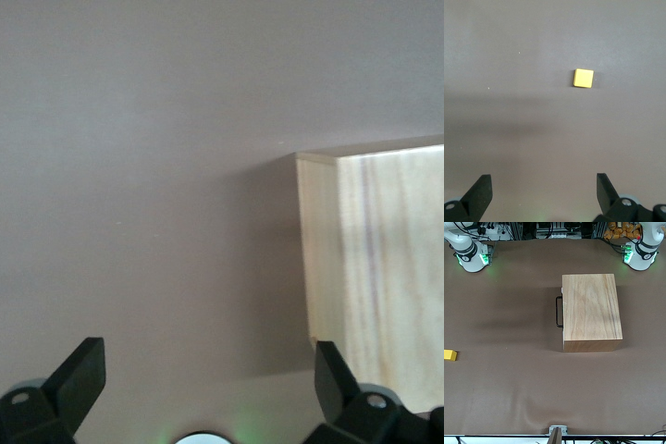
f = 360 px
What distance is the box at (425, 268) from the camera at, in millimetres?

~420 mm

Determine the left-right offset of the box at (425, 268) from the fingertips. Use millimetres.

right by 236 mm

